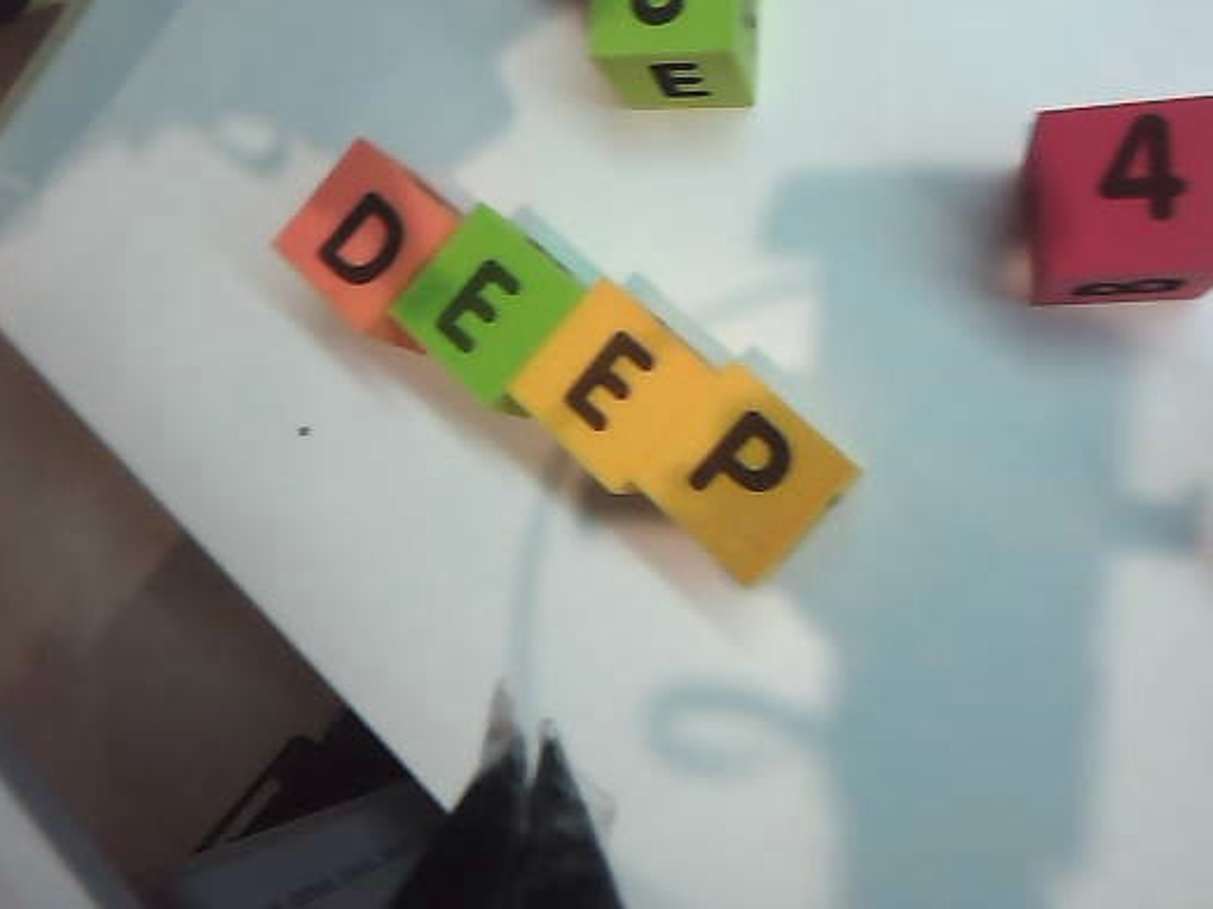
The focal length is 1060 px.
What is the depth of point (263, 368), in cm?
42.9
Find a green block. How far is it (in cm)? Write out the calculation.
Pixel: (673, 31)
Endpoints: (591, 5), (757, 5)
Apparent size = 757 - 591 = 166 px
Physical size ~ 5.7 cm
Distance from the camera = focal length * physical size / apparent size = 1060 * 5.7 / 166 = 36.4 cm
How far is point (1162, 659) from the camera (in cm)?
33.4
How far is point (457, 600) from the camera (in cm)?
39.5
